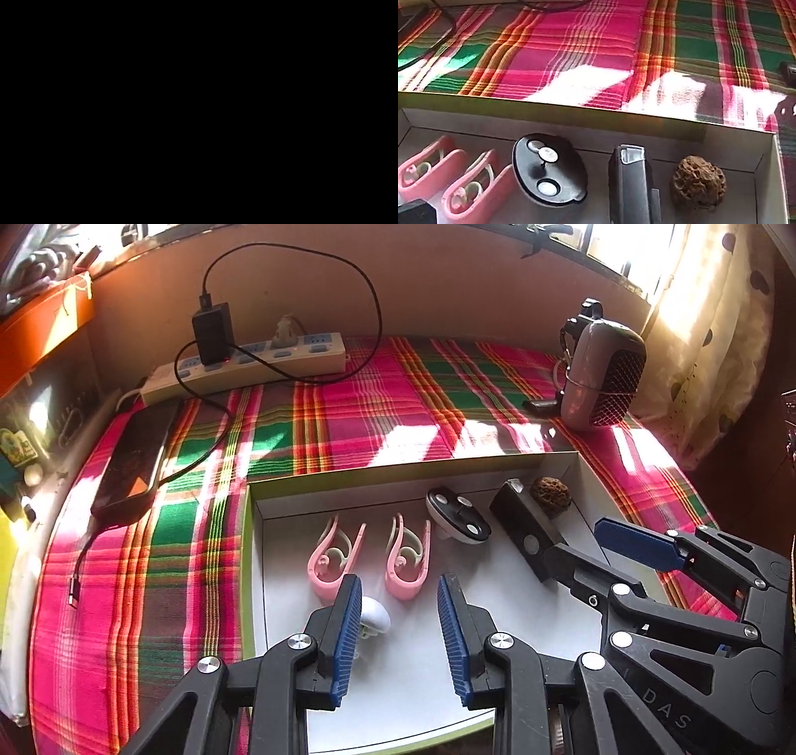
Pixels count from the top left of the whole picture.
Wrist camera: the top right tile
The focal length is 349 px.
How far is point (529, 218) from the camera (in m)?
0.178
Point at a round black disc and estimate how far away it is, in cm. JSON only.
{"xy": [549, 172], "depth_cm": 17.5}
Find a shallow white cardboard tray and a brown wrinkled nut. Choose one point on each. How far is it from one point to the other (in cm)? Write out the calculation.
Shallow white cardboard tray: pixel (773, 223), depth ≈ 15.0 cm
Brown wrinkled nut: pixel (698, 181), depth ≈ 16.0 cm
Difference in the image plane ≈ 4.1 cm
Depth difference = 16.0 - 15.0 = 1.0 cm
Distance = √(difference in the image plane² + depth difference²) = √(4.1² + 1.0²) = 4.2 cm
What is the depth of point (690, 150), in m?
0.188
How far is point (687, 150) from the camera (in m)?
0.188
